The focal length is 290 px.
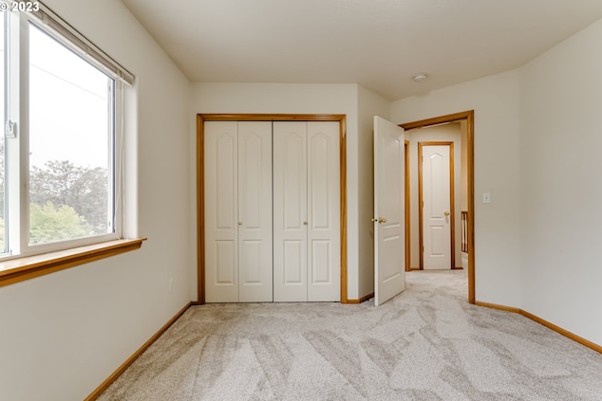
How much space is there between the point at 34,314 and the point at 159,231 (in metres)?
1.20

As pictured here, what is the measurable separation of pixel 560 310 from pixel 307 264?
2.26 metres

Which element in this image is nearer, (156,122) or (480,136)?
(156,122)

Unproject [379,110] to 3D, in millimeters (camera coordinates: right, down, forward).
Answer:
(955, -1101, 3530)

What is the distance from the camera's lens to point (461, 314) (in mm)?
2809

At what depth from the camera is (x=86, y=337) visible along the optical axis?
157 centimetres

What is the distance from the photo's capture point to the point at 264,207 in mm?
3196

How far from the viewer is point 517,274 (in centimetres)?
286

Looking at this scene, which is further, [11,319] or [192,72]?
[192,72]

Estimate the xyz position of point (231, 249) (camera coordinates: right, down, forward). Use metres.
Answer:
(-0.77, 0.54, 3.18)

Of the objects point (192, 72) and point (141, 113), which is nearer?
point (141, 113)

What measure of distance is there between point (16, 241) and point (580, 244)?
142 inches

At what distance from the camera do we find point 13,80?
126 centimetres

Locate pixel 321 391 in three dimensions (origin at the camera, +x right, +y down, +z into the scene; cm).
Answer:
(12, 110, 167)

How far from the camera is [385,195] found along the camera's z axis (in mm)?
3214

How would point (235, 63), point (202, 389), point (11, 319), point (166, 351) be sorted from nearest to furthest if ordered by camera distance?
point (11, 319) → point (202, 389) → point (166, 351) → point (235, 63)

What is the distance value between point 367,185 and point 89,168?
8.50 ft

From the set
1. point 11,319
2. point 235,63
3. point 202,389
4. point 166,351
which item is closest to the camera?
point 11,319

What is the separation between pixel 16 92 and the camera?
4.14ft

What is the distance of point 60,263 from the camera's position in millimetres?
1364

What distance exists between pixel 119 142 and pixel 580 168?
348cm

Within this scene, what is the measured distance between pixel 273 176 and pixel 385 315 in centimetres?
181

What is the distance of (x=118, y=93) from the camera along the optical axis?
199 cm
